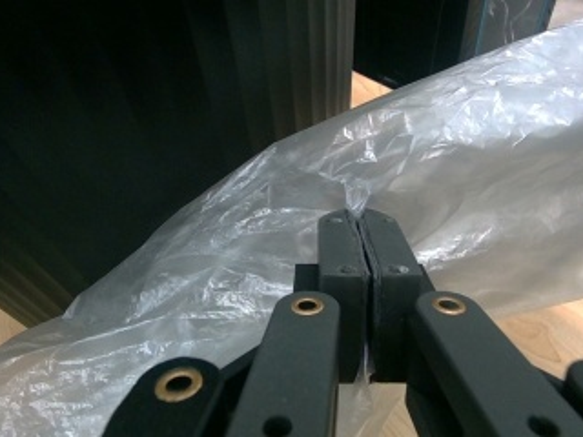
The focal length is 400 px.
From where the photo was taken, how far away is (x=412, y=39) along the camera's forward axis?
145.1 cm

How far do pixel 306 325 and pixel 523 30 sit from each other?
2.01 meters

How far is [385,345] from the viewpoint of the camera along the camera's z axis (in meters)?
0.08

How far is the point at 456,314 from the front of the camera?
6.7 centimetres

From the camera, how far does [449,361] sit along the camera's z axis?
0.06 metres

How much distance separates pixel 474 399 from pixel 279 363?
27 millimetres

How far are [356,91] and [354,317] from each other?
0.51 meters

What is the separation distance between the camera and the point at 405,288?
0.255 ft

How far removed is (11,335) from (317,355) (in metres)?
0.35

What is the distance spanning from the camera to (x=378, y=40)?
156.5cm

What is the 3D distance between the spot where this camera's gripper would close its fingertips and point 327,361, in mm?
57

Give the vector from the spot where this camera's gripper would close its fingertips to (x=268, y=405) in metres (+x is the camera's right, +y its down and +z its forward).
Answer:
(-0.020, 0.017, -0.061)

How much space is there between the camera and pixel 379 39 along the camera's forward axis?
156.1 centimetres

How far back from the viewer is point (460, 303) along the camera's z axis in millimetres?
70

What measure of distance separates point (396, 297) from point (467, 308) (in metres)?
0.01

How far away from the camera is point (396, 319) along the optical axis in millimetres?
78

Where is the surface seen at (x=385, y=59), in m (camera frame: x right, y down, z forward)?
(0.387, -0.655, 1.598)

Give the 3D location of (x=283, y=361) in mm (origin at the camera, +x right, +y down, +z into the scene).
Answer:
(-1, 21, 58)

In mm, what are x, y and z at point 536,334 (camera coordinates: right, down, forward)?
(171, 81, 263)
